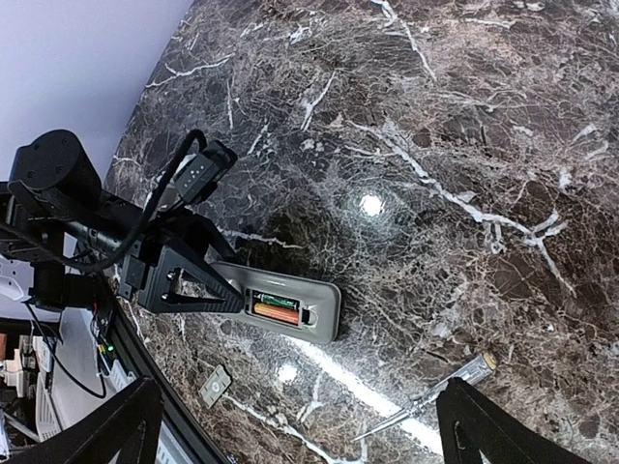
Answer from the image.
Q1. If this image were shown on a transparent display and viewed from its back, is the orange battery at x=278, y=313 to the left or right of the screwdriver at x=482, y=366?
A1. right

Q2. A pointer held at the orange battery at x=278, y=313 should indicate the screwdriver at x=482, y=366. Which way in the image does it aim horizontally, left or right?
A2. right

